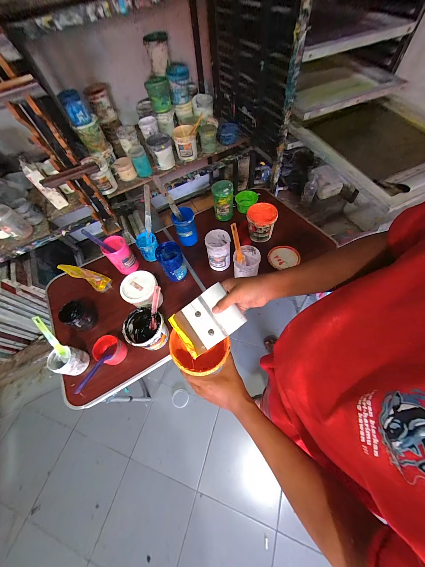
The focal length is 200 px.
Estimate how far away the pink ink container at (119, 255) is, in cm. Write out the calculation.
Endpoints: (108, 237), (130, 273)
Physical size ≈ 18.4 cm
Size in pixels = √((130 - 108)² + (273 - 237)²) = 42 px
Distance = focal length · physical size / size in pixels = 200 · 18.4 / 42 = 87.6 cm
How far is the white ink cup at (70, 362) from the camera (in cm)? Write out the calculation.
Endpoints: (46, 361), (90, 361)
Physical size ≈ 14.8 cm
Size in pixels = 90 - 46 = 44 px
Distance = focal length · physical size / size in pixels = 200 · 14.8 / 44 = 67.3 cm
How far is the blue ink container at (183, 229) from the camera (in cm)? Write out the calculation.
Endpoints: (179, 207), (193, 246)
Physical size ≈ 18.3 cm
Size in pixels = √((193 - 179)² + (246 - 207)²) = 41 px
Distance = focal length · physical size / size in pixels = 200 · 18.3 / 41 = 89.3 cm
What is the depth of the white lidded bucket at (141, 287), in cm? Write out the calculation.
Endpoints: (120, 284), (158, 284)
Physical size ≈ 14.5 cm
Size in pixels = 158 - 120 = 38 px
Distance = focal length · physical size / size in pixels = 200 · 14.5 / 38 = 76.3 cm
